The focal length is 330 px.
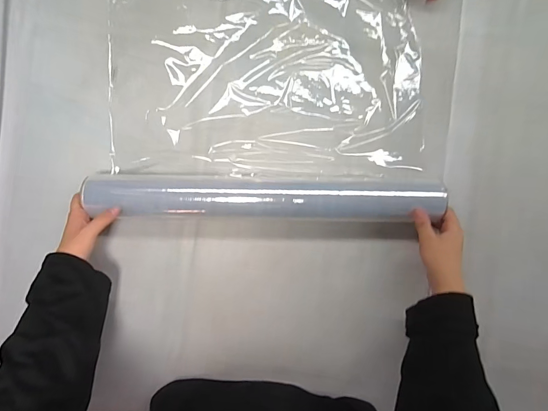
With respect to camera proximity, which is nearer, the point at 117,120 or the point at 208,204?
the point at 208,204

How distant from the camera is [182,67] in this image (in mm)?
514

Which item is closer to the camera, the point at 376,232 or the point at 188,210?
the point at 188,210

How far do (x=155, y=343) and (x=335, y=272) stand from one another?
0.995 ft

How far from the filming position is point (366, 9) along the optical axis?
0.505m

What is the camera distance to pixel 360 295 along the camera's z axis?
20.95 inches

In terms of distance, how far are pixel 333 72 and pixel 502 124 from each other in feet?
0.926

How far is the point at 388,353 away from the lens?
0.511m

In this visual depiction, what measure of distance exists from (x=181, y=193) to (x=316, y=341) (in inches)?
12.07

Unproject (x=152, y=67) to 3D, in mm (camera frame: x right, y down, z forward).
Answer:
(-190, -214, 513)

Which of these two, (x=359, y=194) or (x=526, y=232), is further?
(x=526, y=232)

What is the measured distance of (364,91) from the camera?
20.72 inches

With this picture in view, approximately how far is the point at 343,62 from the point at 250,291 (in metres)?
0.392

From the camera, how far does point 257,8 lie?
1.704ft

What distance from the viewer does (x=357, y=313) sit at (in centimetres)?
52.9

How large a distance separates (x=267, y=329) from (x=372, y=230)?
8.99 inches

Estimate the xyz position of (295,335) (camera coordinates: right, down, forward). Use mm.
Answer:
(34, 203, 525)

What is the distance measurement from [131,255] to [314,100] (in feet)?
1.237

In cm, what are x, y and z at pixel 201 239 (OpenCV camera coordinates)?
(-11.5, 5.4, 52.3)

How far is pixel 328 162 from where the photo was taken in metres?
0.523

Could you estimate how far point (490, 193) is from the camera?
548 mm
